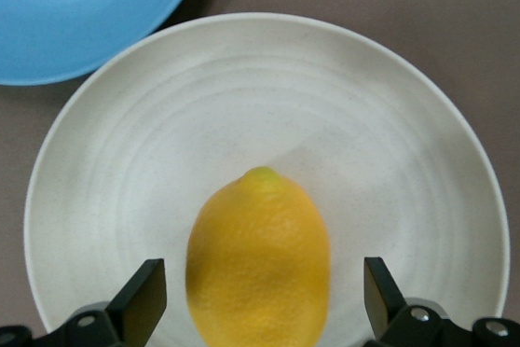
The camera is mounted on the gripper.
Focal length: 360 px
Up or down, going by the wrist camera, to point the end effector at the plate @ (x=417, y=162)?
up

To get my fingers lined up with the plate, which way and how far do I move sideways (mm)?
70 mm to the right

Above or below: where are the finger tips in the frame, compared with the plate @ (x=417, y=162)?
below

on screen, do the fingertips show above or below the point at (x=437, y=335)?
above

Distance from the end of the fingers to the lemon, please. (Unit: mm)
28 mm

